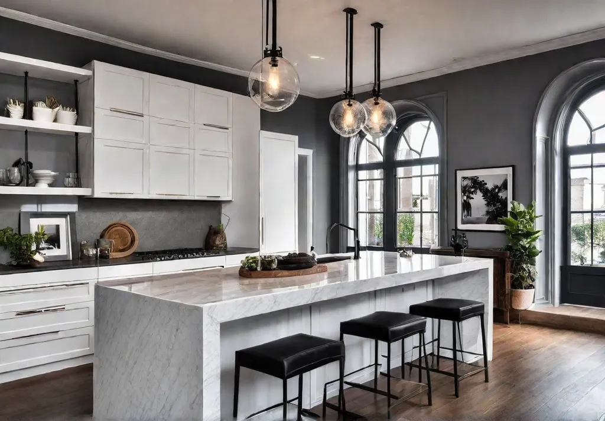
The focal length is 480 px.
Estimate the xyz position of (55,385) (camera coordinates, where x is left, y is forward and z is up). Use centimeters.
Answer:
(185, 358, -131)

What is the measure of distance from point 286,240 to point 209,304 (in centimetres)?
421

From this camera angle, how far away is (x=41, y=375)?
3.80 meters

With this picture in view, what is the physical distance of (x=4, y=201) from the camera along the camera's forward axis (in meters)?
4.18

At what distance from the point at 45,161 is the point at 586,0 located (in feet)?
16.5

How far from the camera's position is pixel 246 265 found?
2.91m

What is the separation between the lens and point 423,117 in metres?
6.66

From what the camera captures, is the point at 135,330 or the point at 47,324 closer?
the point at 135,330

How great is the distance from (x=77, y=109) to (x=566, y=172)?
534cm

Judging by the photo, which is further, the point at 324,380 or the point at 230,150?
the point at 230,150

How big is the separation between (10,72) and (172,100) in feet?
4.76

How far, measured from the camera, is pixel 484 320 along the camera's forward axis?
13.3 ft

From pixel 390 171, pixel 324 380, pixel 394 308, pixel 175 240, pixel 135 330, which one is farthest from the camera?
pixel 390 171

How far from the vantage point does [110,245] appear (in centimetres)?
467

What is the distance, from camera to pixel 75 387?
3.55m

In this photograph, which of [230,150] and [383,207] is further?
[383,207]

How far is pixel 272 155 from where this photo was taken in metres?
6.13

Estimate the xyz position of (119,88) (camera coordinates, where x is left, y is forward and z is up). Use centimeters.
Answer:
(175, 455, 116)

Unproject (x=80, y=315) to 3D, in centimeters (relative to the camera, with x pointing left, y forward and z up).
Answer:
(186, 399, -88)

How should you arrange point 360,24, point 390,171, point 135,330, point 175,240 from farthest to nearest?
point 390,171 → point 175,240 → point 360,24 → point 135,330

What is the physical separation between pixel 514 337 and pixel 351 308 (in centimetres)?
231

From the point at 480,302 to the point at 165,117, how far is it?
3.48 m

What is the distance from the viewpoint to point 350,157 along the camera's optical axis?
7371 millimetres
